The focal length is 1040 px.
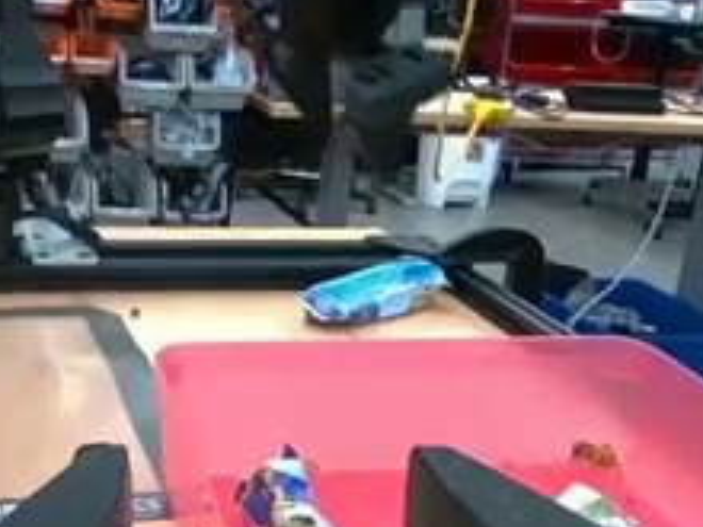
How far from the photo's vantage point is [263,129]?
2551mm

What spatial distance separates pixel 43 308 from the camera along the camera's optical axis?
703mm

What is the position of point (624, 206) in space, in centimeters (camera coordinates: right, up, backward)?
(117.8, 24.7, -486.8)

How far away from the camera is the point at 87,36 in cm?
232.2

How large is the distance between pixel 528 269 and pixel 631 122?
6.501 feet

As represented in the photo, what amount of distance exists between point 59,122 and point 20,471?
1.030 feet

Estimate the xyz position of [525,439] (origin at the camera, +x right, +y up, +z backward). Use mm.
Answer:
(89, -94, -567)

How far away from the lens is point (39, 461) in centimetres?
49.0

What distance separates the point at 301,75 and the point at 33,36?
197 mm

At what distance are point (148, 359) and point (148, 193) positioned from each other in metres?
1.841

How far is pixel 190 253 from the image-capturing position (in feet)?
2.679

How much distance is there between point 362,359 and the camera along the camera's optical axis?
51.8 cm

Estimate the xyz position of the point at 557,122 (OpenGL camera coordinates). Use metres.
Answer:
(0.485, 0.339, -2.658)

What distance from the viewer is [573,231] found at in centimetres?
432.0

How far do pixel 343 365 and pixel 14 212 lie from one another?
0.333 m

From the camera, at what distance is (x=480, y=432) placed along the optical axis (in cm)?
55.5

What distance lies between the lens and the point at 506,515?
0.089m
